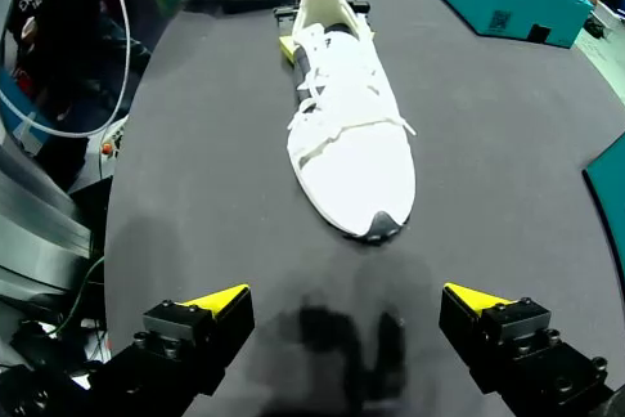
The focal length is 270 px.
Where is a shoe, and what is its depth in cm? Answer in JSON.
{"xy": [350, 156], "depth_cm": 20.7}
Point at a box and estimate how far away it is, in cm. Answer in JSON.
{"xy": [502, 4], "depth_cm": 32.5}
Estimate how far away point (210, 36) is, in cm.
40.2
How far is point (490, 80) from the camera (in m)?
0.339
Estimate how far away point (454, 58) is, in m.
0.359
